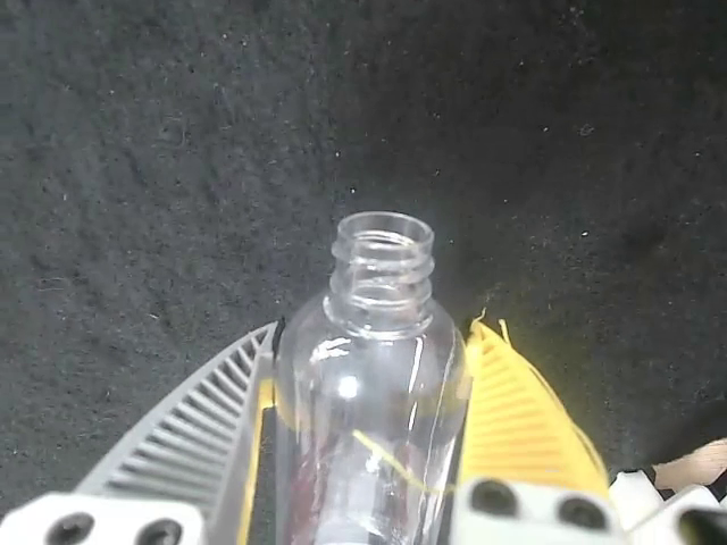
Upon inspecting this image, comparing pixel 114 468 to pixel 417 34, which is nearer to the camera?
pixel 114 468

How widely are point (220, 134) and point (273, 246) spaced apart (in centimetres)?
3.9

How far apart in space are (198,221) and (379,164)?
2.45 inches

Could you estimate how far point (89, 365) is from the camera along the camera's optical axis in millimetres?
194

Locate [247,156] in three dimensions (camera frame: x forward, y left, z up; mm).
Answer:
(160, 32, 34)

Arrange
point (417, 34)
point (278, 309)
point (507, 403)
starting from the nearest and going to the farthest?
point (507, 403) → point (417, 34) → point (278, 309)

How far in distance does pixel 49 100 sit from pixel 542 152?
149 millimetres

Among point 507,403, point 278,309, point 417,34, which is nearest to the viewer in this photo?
point 507,403

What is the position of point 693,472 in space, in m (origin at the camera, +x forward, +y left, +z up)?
(0.206, -0.137, -0.083)

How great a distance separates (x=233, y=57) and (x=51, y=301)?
0.354 feet

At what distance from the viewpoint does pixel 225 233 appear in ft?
0.561

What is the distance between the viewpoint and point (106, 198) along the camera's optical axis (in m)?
0.167

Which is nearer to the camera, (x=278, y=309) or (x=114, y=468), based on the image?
(x=114, y=468)

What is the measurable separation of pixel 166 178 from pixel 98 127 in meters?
0.024

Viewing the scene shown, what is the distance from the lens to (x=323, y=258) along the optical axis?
174 millimetres

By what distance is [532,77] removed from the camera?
0.149 meters

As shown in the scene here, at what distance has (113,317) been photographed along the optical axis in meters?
0.186

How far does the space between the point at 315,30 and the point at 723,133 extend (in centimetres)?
12.4

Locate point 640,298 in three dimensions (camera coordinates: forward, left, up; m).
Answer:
(0.176, -0.098, -0.011)

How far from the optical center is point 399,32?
0.477ft

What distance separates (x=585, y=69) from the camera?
5.83 inches

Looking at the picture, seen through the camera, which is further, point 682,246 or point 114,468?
point 682,246

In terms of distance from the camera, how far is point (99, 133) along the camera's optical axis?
15.9 cm
